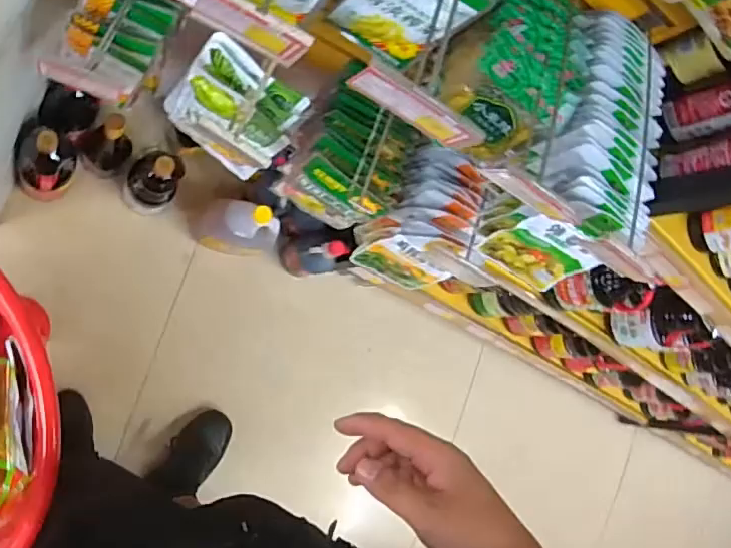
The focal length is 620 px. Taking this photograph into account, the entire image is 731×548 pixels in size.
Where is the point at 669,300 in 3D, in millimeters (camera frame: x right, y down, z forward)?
(579, 39, 1062)

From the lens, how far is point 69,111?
3.502 ft

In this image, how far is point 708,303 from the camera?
83.4cm

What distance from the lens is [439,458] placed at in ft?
1.341

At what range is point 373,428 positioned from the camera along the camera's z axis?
1.401 feet

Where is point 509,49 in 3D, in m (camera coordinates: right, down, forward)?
(0.140, -0.204, 0.535)

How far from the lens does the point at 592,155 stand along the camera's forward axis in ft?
1.890

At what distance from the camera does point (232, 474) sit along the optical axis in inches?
48.86

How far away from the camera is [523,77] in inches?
21.48

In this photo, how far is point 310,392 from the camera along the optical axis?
1.396 metres

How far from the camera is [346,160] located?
0.703 metres
